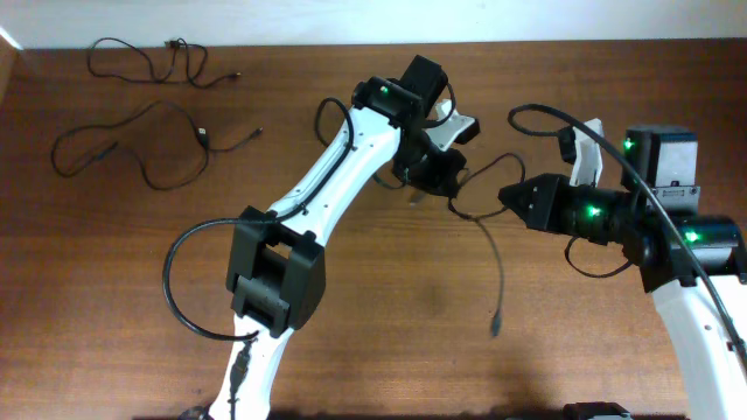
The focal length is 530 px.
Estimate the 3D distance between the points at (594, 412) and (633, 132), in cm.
37.2
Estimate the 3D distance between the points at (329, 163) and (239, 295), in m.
0.170
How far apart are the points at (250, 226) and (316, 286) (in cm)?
9.3
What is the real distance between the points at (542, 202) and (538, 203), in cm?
1.4
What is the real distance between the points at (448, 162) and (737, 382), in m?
0.427
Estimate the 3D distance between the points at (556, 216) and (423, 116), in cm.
19.4
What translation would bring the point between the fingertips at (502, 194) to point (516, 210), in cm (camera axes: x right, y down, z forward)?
1.0, 2.1, -2.9
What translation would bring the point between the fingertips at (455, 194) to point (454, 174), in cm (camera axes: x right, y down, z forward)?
-0.8, -2.9, -3.8
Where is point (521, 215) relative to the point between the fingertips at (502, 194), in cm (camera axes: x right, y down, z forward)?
1.3, 2.7, -3.9
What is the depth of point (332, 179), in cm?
55.6
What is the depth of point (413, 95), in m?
0.623
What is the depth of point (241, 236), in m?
0.527
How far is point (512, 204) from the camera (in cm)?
66.5
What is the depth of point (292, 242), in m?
0.547
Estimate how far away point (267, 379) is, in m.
0.648
